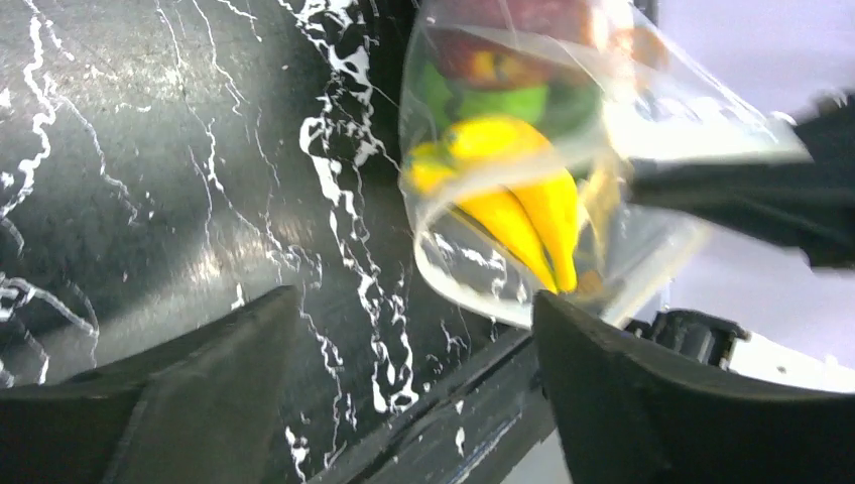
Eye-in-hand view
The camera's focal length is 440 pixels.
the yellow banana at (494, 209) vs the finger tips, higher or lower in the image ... higher
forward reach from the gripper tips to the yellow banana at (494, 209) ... 0.111 m
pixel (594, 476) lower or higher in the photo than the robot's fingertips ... lower
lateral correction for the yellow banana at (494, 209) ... right
